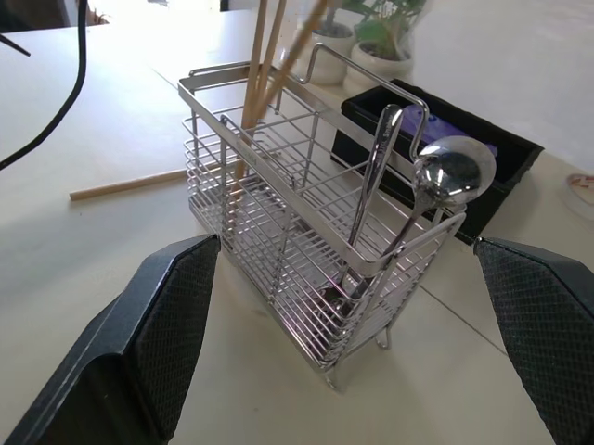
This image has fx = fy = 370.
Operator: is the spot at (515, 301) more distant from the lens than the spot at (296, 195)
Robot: No
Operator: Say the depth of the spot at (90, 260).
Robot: In camera coordinates, the spot at (90, 260) has a depth of 12.5 inches.
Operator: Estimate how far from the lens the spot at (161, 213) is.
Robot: The spot at (161, 213) sits 14.5 inches from the camera.
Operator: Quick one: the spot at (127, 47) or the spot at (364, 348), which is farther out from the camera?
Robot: Of the spot at (364, 348) and the spot at (127, 47), the one farther from the camera is the spot at (127, 47).
